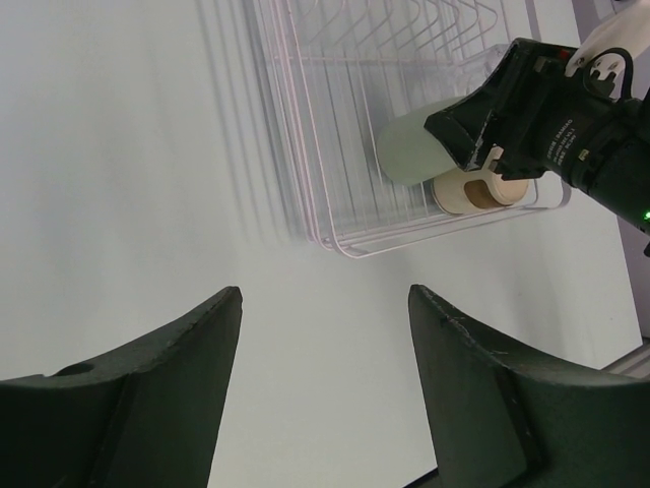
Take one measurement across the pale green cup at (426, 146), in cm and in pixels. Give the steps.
True size ≈ 7.2 cm
Endpoints: (412, 110), (437, 175)
Size in pixels = √((437 - 412)² + (175 - 110)²) = 70 px
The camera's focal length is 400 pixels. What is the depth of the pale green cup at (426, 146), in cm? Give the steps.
Distance = focal length × true size / size in pixels = 400 × 7.2 / 70 = 41.1 cm
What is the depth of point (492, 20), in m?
0.566
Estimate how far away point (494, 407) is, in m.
0.075
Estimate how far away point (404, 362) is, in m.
0.468
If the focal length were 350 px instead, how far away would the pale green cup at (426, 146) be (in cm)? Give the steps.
Distance = focal length × true size / size in pixels = 350 × 7.2 / 70 = 36.0 cm
